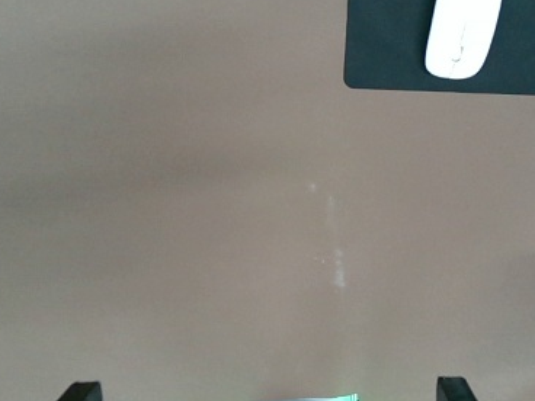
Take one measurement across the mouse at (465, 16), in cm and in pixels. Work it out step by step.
Real size ≈ 6.0 cm
Opposite edges: (433, 10), (496, 22)
Size in the image = √((496 − 433)² + (22 − 10)²) = 64 px
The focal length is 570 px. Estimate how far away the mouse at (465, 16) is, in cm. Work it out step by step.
Depth = focal length × real size / size in the image = 570 × 6.0 / 64 = 53.4 cm
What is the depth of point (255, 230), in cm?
61.4
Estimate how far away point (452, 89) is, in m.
0.549
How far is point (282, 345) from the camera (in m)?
0.680
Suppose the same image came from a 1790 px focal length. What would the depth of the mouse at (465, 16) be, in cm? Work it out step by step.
Depth = focal length × real size / size in the image = 1790 × 6.0 / 64 = 167.8 cm
